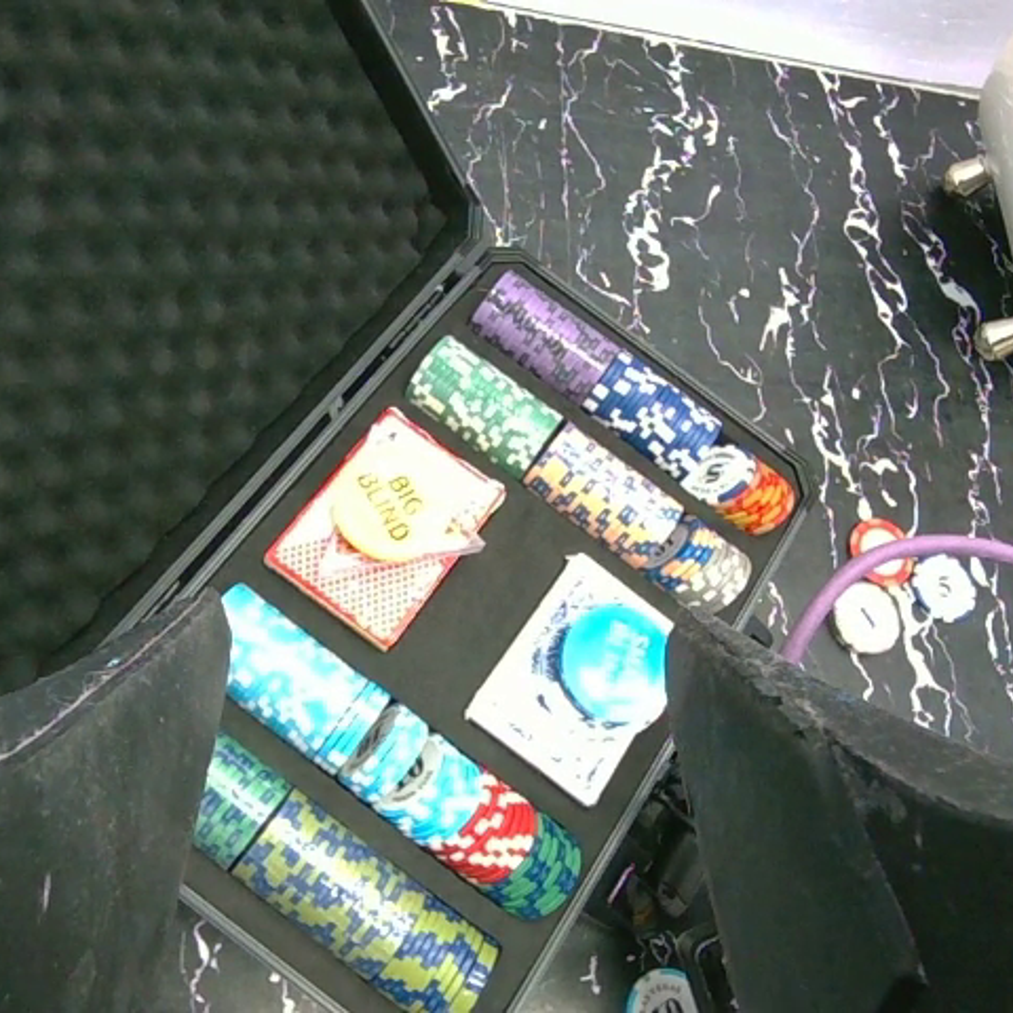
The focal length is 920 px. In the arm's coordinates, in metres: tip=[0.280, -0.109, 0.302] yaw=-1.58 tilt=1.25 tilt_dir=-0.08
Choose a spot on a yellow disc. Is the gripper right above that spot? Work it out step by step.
Yellow disc: at (393, 505)
Going straight down, the gripper lands at: (313, 765)
Gap right in the image: about 0.025 m
Gap up in the image: about 0.103 m
Image right, in the arm's axes = (cos(yaw), sin(yaw)) = (cos(-1.58), sin(-1.58)) = (-0.009, -1.000)
Image up, in the arm's axes = (-sin(yaw), cos(yaw)) = (1.000, -0.009)
Move = gap right * image right + gap up * image up = 0.025 * (-0.009, -1.000) + 0.103 * (1.000, -0.009) = (0.103, -0.026) m
New position = tip + move = (0.280, -0.109) + (0.103, -0.026) = (0.383, -0.135) m
Distance to move = sqrt(0.103^2 + (-0.026)^2) = 0.106 m
Lined up (within 0.02 m)? 0.106 >= 0.02, so no
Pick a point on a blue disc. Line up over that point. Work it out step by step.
Blue disc: at (610, 653)
Going straight down, the gripper lands at: (313, 765)
Gap right in the image: about 0.119 m
Gap up in the image: about 0.046 m
Image right, in the arm's axes = (cos(yaw), sin(yaw)) = (cos(-1.58), sin(-1.58)) = (-0.009, -1.000)
Image up, in the arm's axes = (-sin(yaw), cos(yaw)) = (1.000, -0.009)
Move = gap right * image right + gap up * image up = 0.119 * (-0.009, -1.000) + 0.046 * (1.000, -0.009) = (0.045, -0.119) m
New position = tip + move = (0.280, -0.109) + (0.045, -0.119) = (0.325, -0.228) m
Distance to move = sqrt(0.045^2 + (-0.119)^2) = 0.127 m
Already lined up (within 0.02 m)? 0.127 >= 0.02, so no
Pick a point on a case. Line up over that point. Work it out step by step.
Case: at (7, 321)
Going straight down, the gripper lands at: (313, 765)
Gap right in the image: about -0.127 m
Gap up in the image: about 0.150 m
Image right, in the arm's axes = (cos(yaw), sin(yaw)) = (cos(-1.58), sin(-1.58)) = (-0.009, -1.000)
Image up, in the arm's axes = (-sin(yaw), cos(yaw)) = (1.000, -0.009)
Move = gap right * image right + gap up * image up = -0.127 * (-0.009, -1.000) + 0.150 * (1.000, -0.009) = (0.151, 0.126) m
New position = tip + move = (0.280, -0.109) + (0.151, 0.126) = (0.431, 0.017) m
Distance to move = sqrt(0.151^2 + 0.126^2) = 0.197 m
Already lined up (within 0.02 m)? 0.197 >= 0.02, so no
